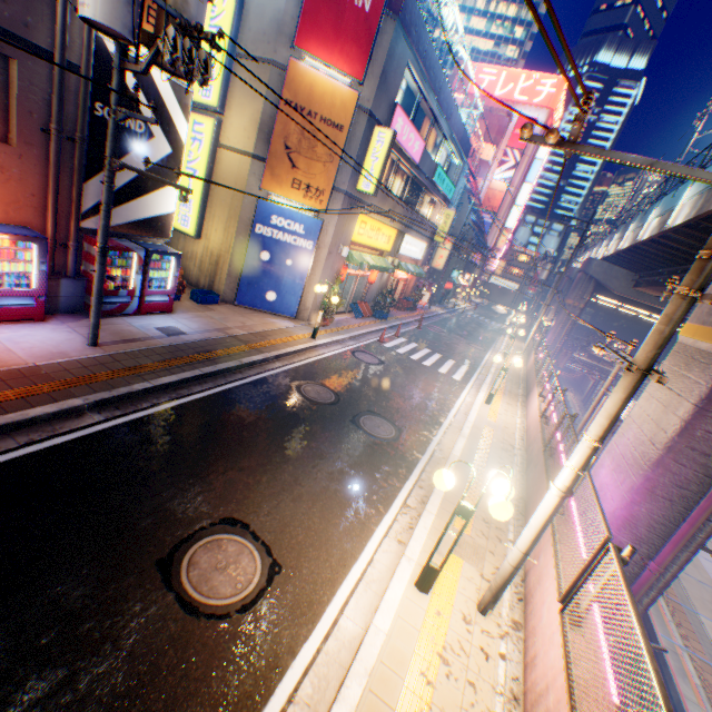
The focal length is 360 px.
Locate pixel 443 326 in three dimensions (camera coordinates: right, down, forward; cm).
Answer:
(713, -241, 2905)

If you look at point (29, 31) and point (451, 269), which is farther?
point (451, 269)

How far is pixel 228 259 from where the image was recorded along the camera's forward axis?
47.4 ft

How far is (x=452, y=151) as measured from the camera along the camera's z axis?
23.9 m

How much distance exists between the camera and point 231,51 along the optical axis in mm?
12609

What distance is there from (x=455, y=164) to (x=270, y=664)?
3021cm

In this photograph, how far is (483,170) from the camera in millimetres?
55812

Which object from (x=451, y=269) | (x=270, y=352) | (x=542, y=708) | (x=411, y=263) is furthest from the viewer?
(x=451, y=269)

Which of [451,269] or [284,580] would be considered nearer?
[284,580]

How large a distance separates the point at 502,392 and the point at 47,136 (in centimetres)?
1742

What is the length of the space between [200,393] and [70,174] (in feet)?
20.6

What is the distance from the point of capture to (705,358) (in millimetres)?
7348

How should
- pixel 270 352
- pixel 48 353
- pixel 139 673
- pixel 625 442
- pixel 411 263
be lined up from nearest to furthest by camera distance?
pixel 139 673 → pixel 48 353 → pixel 625 442 → pixel 270 352 → pixel 411 263

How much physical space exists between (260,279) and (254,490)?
409 inches

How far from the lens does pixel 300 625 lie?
14.9ft

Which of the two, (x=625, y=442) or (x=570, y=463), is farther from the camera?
(x=625, y=442)

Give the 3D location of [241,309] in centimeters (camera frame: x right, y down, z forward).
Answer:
(-479, -194, 1495)

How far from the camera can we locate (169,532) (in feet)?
16.8

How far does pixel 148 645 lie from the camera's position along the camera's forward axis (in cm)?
385

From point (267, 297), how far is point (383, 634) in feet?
42.6

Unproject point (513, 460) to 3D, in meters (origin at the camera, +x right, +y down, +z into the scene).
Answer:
(4.60, 3.04, 10.41)

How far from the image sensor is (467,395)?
15.0 metres

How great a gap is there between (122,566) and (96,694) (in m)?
1.33
